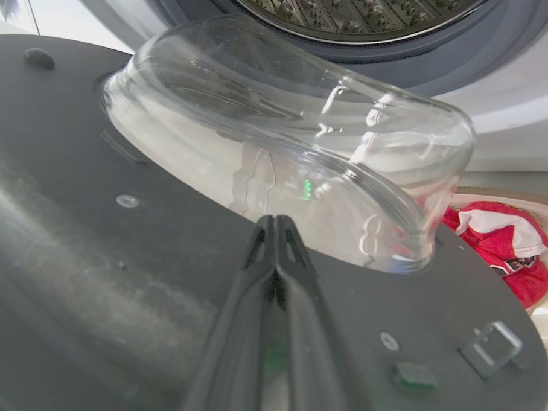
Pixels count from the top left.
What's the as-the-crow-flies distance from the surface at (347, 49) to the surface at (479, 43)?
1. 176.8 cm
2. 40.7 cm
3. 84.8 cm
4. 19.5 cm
4. 19.5 cm
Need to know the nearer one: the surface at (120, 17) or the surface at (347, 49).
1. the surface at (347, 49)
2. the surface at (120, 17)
2. the surface at (120, 17)
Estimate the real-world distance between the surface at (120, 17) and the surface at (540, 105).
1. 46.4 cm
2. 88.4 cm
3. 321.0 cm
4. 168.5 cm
1. 46.4 cm
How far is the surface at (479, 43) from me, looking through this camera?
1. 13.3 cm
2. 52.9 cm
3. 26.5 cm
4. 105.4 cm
3. 26.5 cm
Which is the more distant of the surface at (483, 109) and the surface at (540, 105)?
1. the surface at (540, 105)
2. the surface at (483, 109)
2. the surface at (483, 109)
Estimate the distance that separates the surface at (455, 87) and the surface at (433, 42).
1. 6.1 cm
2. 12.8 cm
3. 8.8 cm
1. 6.1 cm
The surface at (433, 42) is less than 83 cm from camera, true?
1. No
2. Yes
2. Yes
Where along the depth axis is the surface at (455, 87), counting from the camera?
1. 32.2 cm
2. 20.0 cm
1. 32.2 cm
